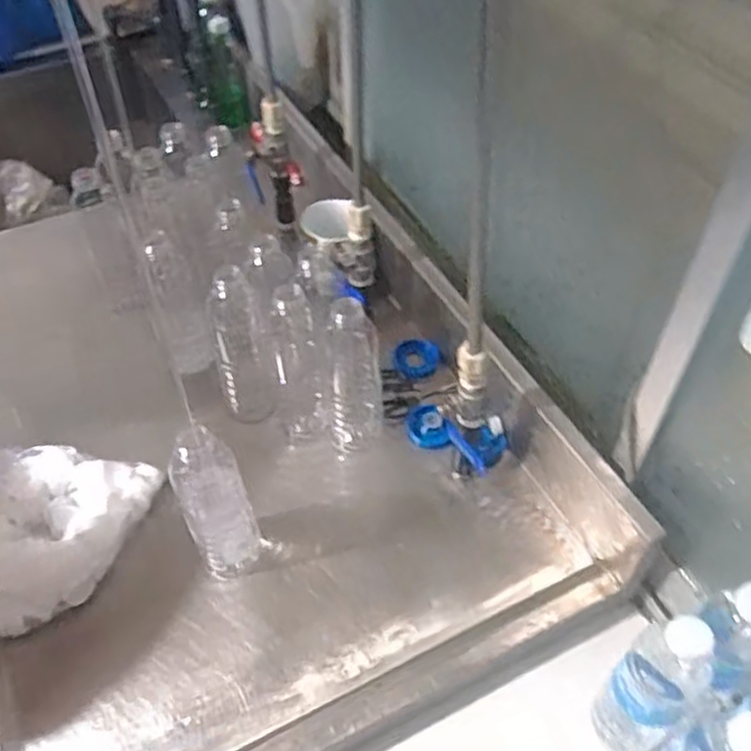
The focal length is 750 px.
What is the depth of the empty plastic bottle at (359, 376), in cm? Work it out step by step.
Opposite edges: (350, 297), (359, 451)
True size ≈ 16.4 cm
Apparent size = sqrt((359 - 350)^2 + (451 - 297)^2) = 154 px
Distance from the camera = focal length * true size / apparent size = 750 * 16.4 / 154 = 79.9 cm
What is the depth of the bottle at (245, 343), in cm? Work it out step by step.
Opposite edges: (225, 264), (257, 422)
True size ≈ 17.9 cm
Apparent size = sqrt((257 - 225)^2 + (422 - 264)^2) = 161 px
Distance from the camera = focal length * true size / apparent size = 750 * 17.9 / 161 = 83.4 cm
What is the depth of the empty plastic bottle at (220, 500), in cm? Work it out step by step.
Opposite edges: (186, 427), (240, 572)
True size ≈ 14.3 cm
Apparent size = sqrt((240 - 186)^2 + (572 - 427)^2) = 155 px
Distance from the camera = focal length * true size / apparent size = 750 * 14.3 / 155 = 69.2 cm
